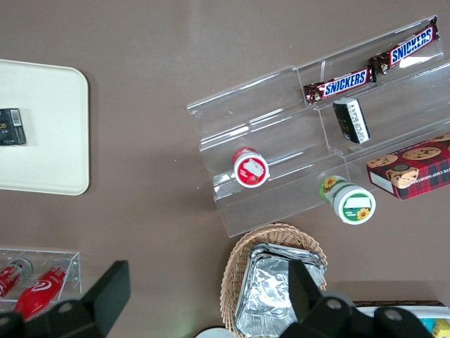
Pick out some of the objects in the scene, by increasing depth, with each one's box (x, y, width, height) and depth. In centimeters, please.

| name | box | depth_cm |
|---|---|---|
| white jar with sunflower | [319, 175, 57, 50] | 37.4 |
| small black box | [333, 98, 38, 46] | 43.5 |
| chocolate bar | [303, 67, 73, 38] | 49.3 |
| foil-wrapped package | [234, 244, 92, 93] | 56.2 |
| clear plastic tray | [187, 16, 263, 220] | 58.0 |
| wicker basket | [220, 223, 107, 115] | 60.8 |

